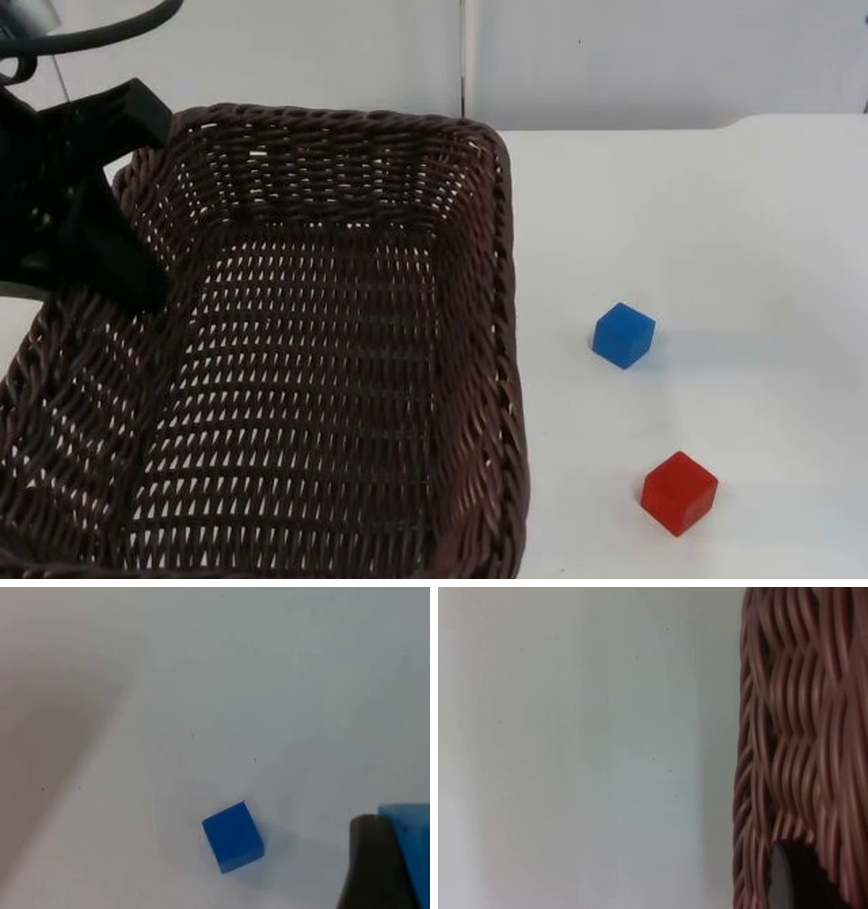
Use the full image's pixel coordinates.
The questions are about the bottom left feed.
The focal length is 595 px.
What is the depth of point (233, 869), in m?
0.378
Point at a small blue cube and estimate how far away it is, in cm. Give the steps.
Position in the image: (233, 835)
Edge pixels: (221, 811), (246, 865)
Apparent size = √((246 − 221)² + (865 − 811)²) = 60 px
True size ≈ 3.7 cm
Depth = focal length × true size / apparent size = 595 × 3.7 / 60 = 36.7 cm
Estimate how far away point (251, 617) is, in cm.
48.0
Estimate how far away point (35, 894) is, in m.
0.372
